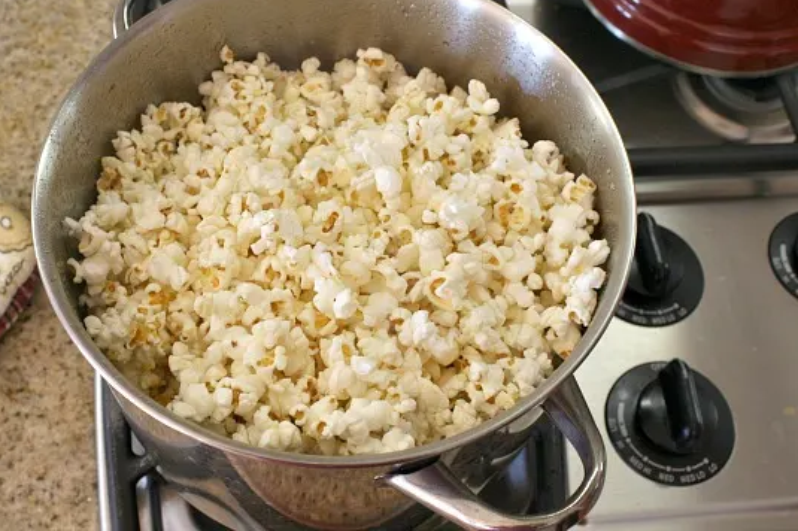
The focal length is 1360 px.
Query: Confirm or deny: the stove control knob @ column 670, row 424 is wider than 2 inches.
Result: yep
Query: Estimate, in the real 3D scene, the distance from the pot rim @ column 291, row 457 to the stove control knob @ column 670, row 424. [inches] A rough figure will do. Tell me briefly.
Result: Close to 8 inches.
